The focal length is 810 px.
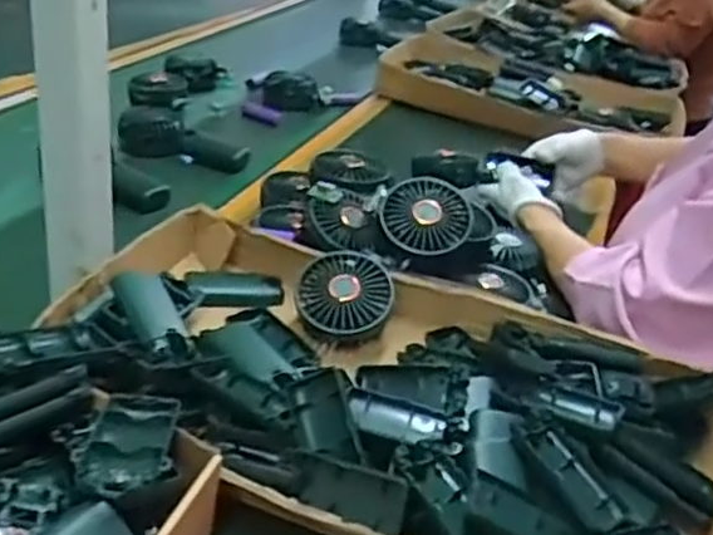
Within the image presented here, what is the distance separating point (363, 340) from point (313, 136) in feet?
1.799

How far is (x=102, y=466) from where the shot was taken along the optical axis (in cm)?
45.4

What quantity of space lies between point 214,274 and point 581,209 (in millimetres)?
603

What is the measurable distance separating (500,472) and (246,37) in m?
1.181

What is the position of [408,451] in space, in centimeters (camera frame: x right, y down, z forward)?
(3.5, 12.3, 54.1)

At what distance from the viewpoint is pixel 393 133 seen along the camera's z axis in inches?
47.31

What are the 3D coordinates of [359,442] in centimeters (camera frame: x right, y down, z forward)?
(0.2, 12.1, 55.7)

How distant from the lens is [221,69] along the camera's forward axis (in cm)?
133.1

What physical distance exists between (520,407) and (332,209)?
28.1 centimetres

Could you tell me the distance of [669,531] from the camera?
570mm

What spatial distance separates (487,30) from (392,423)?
1203mm

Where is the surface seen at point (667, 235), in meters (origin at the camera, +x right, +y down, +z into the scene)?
(0.285, -0.029, 0.742)

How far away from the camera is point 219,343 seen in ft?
2.175

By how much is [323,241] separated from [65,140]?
0.864 ft

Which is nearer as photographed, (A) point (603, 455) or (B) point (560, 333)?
(A) point (603, 455)

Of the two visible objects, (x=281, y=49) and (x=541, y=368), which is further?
(x=281, y=49)

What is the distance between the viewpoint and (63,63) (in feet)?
1.898

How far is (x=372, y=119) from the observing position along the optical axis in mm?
1268

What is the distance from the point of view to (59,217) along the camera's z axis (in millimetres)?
636

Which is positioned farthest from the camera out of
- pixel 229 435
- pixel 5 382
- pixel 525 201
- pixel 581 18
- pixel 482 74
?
pixel 581 18

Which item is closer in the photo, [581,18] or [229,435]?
[229,435]

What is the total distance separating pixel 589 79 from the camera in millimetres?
1568

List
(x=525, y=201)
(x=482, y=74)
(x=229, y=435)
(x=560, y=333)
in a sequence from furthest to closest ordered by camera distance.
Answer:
1. (x=482, y=74)
2. (x=525, y=201)
3. (x=560, y=333)
4. (x=229, y=435)
